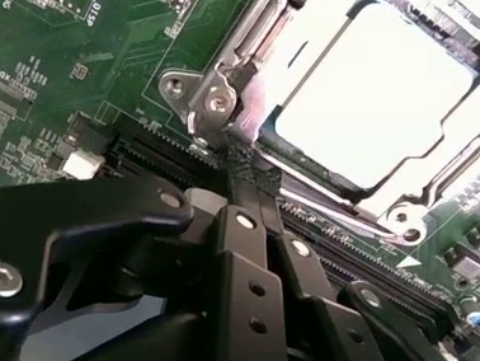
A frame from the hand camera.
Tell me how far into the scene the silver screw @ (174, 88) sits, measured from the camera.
Approx. 14.7 centimeters
